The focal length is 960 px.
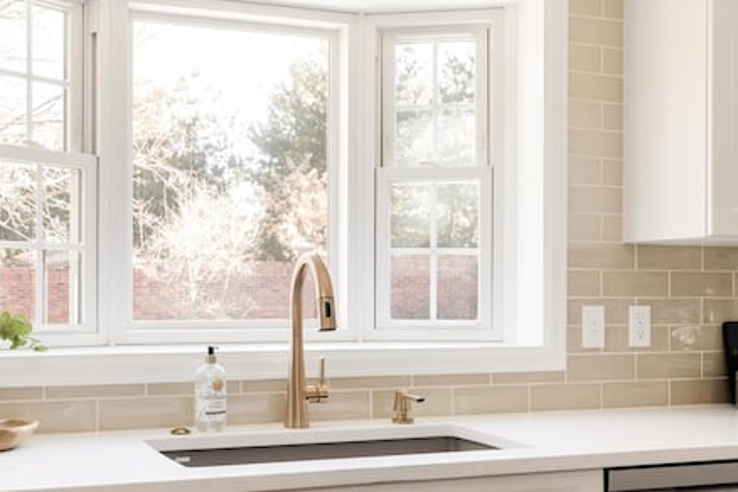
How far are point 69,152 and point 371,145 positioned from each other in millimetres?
864

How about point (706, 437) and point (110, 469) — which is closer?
point (110, 469)

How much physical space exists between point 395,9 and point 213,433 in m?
1.38

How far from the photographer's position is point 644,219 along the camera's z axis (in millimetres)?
2731

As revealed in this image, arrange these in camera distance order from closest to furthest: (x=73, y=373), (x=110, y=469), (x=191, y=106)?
(x=110, y=469) → (x=73, y=373) → (x=191, y=106)

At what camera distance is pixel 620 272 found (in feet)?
9.20

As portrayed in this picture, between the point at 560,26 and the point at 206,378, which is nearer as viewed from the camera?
the point at 206,378

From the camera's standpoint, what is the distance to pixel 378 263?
9.34 ft

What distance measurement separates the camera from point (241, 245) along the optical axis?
109 inches

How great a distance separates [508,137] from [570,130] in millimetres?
204

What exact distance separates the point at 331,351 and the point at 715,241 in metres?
1.12

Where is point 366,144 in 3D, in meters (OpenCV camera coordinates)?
(-0.01, -0.30, 2.85)

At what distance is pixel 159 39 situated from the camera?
2690 millimetres

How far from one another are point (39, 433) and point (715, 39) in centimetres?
192

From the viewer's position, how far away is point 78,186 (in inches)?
99.6

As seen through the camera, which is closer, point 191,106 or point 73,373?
point 73,373

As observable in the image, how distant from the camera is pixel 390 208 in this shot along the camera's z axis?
113 inches

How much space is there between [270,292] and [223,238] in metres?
0.21

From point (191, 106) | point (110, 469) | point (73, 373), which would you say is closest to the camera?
point (110, 469)

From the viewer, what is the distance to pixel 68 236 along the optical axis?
2.51m

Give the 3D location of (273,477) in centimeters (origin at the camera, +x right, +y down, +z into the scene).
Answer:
(-17, 42, 174)

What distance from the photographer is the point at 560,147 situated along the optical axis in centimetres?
273

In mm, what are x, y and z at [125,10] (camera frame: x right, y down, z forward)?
(-658, -635, 2602)
